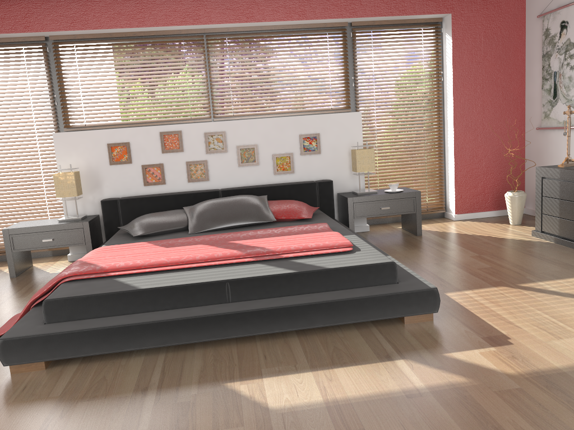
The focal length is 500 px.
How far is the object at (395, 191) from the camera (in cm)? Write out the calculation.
Edges: (384, 191), (403, 190)
Actual size ≈ 18.4 cm
Size in the image = √((403 - 384)² + (191 - 190)²) = 19 px
Distance from the camera = focal length × actual size / size in the image = 500 × 18.4 / 19 = 484.2 cm
